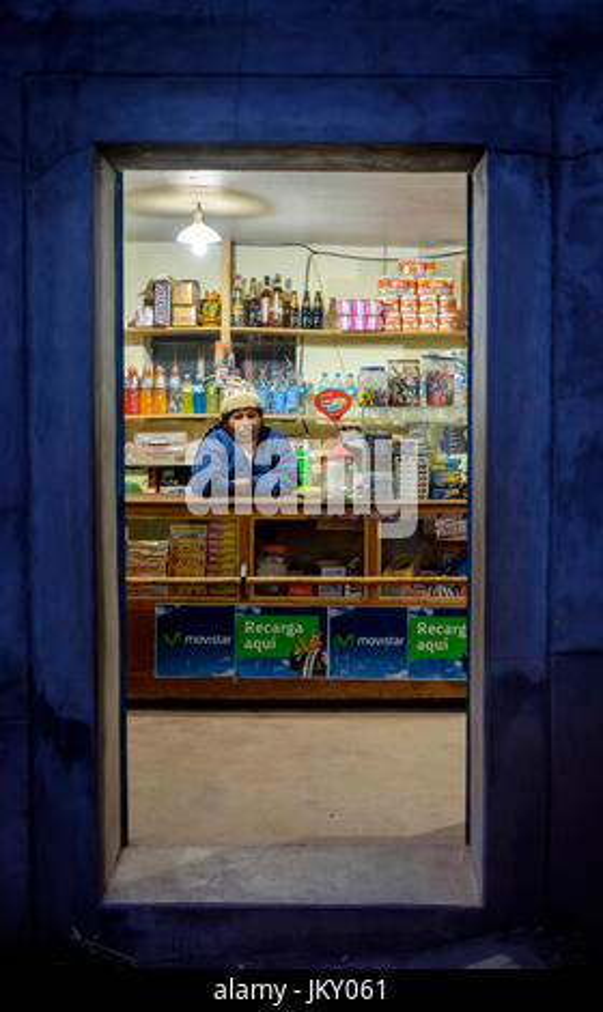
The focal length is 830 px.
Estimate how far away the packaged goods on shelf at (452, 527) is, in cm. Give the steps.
Edges: (434, 527), (467, 527)
True size: about 21.2 cm
Size in pixels = 467 - 434 = 33 px
Depth = focal length * true size / size in pixels = 830 * 21.2 / 33 = 533.2 cm
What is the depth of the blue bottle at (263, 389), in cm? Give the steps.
Edges: (262, 366), (264, 411)
True size: about 38.4 cm
Size in pixels = sqrt((264 - 262)^2 + (411 - 366)^2) = 45 px
Depth = focal length * true size / size in pixels = 830 * 38.4 / 45 = 708.3 cm
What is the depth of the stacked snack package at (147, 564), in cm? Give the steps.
Edges: (147, 539), (147, 593)
True size: about 34.3 cm
Size in pixels = 593 - 539 = 54 px
Depth = focal length * true size / size in pixels = 830 * 34.3 / 54 = 527.2 cm
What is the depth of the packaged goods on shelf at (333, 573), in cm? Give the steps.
Edges: (332, 560), (332, 597)
True size: about 23.2 cm
Size in pixels = 597 - 560 = 37 px
Depth = focal length * true size / size in pixels = 830 * 23.2 / 37 = 520.4 cm
